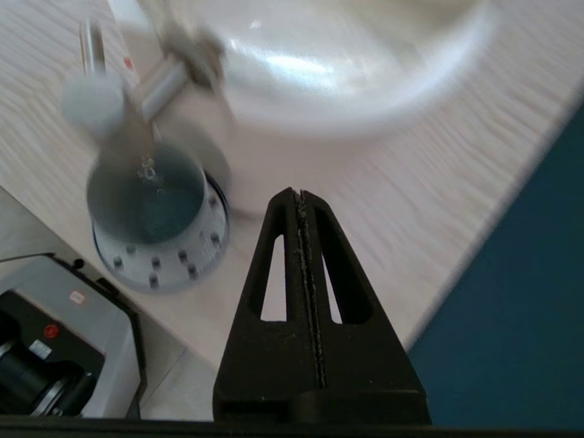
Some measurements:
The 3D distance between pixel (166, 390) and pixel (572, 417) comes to 89.9 cm.
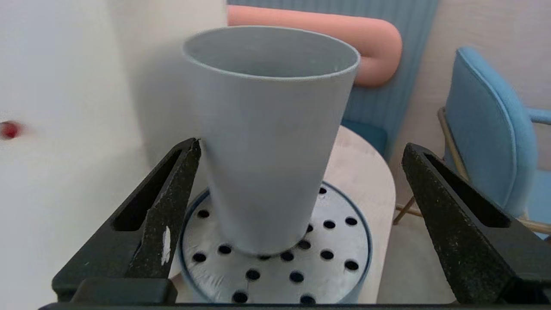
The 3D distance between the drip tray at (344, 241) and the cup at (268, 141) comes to 10.3 cm.
